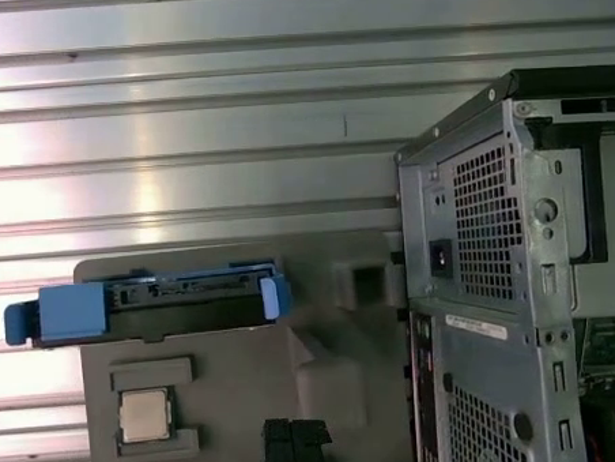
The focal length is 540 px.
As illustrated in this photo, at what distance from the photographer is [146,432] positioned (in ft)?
1.13

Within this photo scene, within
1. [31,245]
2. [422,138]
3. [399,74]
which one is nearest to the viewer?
[422,138]

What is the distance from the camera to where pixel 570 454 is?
0.705ft

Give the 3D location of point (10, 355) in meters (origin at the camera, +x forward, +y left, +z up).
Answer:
(0.354, 0.206, -0.086)

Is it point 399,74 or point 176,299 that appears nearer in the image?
point 176,299

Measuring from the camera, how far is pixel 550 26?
41.3 cm

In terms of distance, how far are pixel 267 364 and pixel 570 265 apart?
206 millimetres

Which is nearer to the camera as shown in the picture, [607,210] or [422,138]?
[607,210]

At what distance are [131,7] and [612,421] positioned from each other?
1.444 ft

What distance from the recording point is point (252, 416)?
14.31 inches

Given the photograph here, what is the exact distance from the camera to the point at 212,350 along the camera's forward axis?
36.2 cm

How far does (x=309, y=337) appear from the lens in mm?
373

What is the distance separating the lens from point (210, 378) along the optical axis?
36.1 centimetres

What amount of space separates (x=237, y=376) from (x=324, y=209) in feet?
0.43

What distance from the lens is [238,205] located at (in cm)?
37.8

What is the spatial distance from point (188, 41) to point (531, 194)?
0.870ft

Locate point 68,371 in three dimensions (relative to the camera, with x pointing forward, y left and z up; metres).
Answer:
(0.358, 0.165, -0.097)

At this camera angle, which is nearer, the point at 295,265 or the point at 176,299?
the point at 176,299

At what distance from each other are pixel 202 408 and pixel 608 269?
254 millimetres

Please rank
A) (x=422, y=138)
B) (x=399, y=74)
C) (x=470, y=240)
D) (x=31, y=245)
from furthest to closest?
(x=399, y=74) > (x=31, y=245) > (x=422, y=138) > (x=470, y=240)

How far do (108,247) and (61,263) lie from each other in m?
0.03

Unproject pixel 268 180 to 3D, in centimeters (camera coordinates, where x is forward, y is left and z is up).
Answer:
(38.2, 2.8, 3.5)

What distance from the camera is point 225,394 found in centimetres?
36.2
